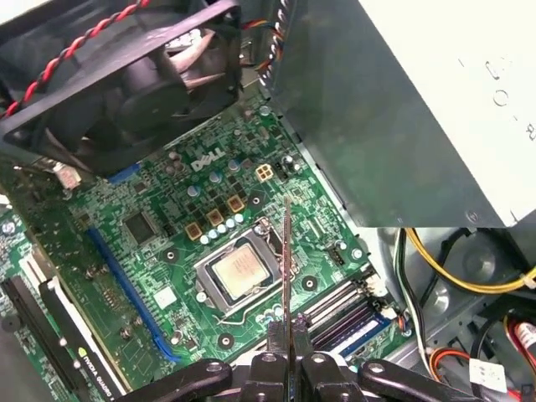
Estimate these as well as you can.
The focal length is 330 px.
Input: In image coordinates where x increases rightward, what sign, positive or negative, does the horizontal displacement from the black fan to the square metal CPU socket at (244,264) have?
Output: positive
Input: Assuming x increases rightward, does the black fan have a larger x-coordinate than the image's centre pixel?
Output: no
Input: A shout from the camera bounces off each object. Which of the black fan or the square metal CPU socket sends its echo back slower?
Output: the square metal CPU socket
